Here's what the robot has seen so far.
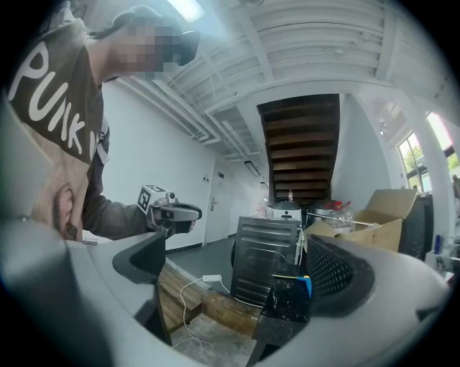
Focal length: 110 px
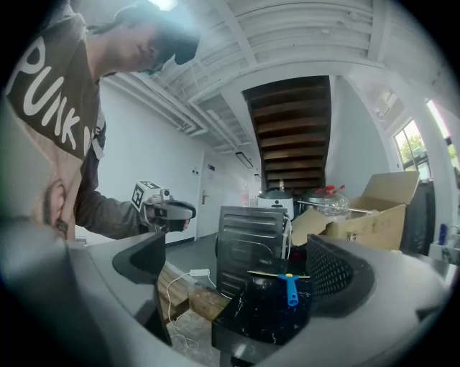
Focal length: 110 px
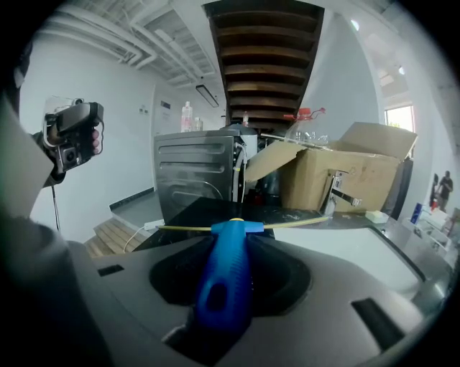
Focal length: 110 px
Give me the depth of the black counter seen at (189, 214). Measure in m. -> approximately 0.31 metres
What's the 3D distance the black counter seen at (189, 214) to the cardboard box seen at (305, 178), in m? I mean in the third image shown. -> approximately 0.43 metres
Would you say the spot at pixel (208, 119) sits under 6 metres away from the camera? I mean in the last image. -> yep
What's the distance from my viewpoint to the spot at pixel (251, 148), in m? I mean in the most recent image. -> approximately 1.22 metres
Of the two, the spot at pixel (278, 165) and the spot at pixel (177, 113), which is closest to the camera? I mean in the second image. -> the spot at pixel (177, 113)
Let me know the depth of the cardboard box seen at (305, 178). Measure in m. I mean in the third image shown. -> approximately 0.36 metres
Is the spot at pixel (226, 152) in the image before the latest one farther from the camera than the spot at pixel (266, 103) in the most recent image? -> yep
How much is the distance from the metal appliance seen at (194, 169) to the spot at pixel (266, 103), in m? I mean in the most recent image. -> approximately 1.81 metres
